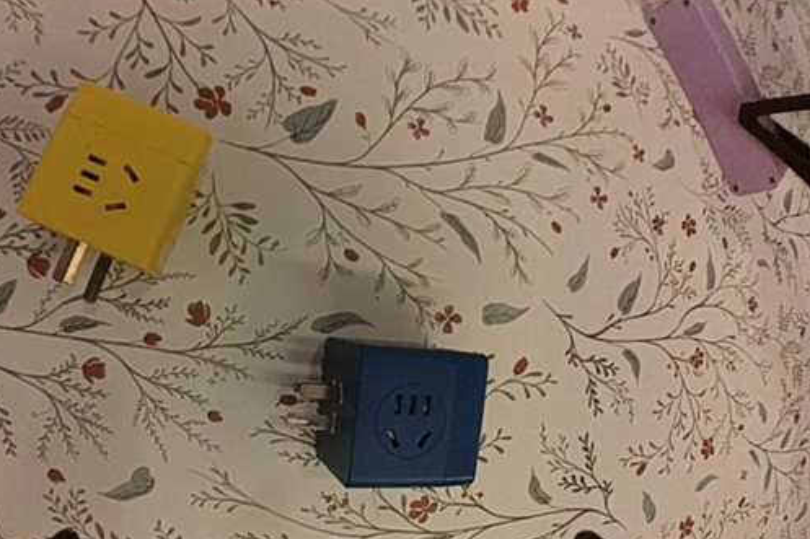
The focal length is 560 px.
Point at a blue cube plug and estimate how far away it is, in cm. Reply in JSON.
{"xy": [403, 409], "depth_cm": 21.8}
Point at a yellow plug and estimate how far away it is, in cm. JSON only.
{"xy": [113, 183], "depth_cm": 19.4}
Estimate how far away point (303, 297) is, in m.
0.270
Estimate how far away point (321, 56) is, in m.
0.277
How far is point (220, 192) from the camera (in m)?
0.262
